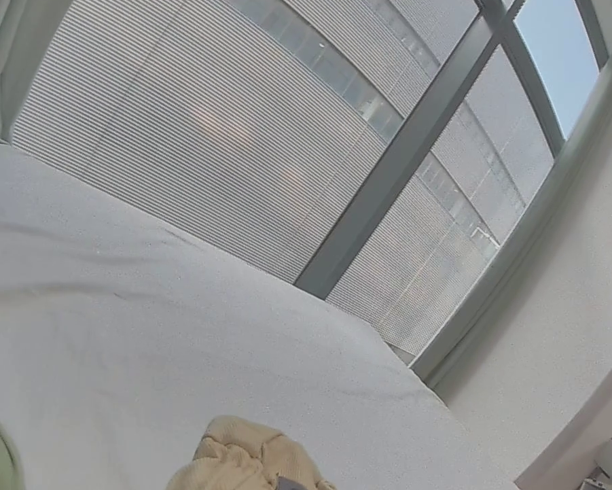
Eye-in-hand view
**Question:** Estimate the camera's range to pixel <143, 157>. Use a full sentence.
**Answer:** The distance between the lens and pixel <143, 157> is 108.0 cm.

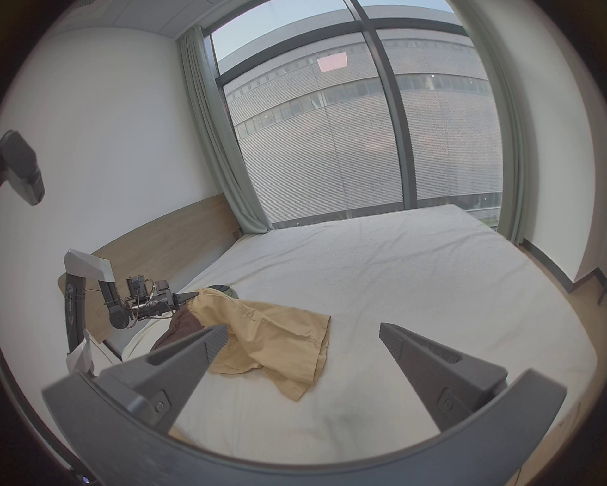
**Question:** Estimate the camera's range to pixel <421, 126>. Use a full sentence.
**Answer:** The distance between the lens and pixel <421, 126> is 88.0 cm.

